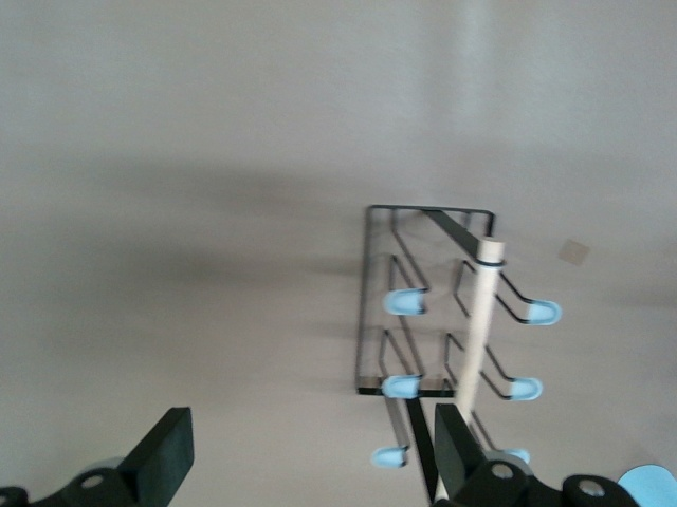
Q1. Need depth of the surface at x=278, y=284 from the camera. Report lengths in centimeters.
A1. 45.5 cm.

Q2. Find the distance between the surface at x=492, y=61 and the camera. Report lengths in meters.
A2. 0.385 m.

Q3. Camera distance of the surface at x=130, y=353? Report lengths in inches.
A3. 18.9 in.

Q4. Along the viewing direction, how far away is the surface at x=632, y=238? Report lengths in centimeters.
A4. 44.2 cm.

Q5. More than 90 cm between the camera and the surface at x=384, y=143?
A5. Nope.

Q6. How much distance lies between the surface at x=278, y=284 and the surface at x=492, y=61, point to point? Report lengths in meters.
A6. 0.310 m.

